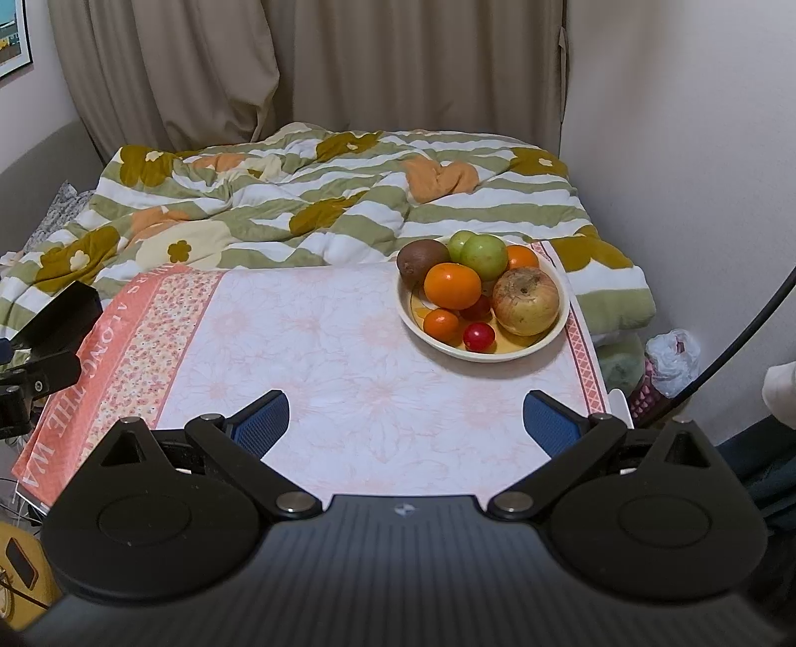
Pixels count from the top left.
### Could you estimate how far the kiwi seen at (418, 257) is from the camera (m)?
0.402 meters.

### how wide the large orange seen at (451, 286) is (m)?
0.058 meters.

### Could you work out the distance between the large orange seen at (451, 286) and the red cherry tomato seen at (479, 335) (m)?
0.056 meters.

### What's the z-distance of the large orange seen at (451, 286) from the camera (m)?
0.364 meters.

